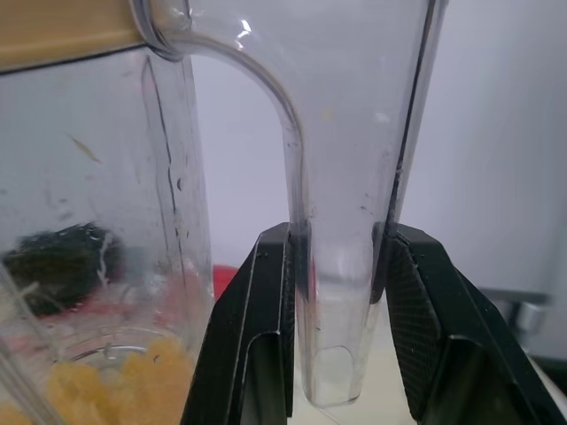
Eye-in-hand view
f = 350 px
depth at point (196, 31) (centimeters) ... 7.3
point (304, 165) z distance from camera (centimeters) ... 7.5
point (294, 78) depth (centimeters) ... 6.9
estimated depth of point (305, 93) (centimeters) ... 7.0
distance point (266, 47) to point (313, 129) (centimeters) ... 1.8
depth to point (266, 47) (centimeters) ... 6.7
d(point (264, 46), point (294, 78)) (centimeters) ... 0.8
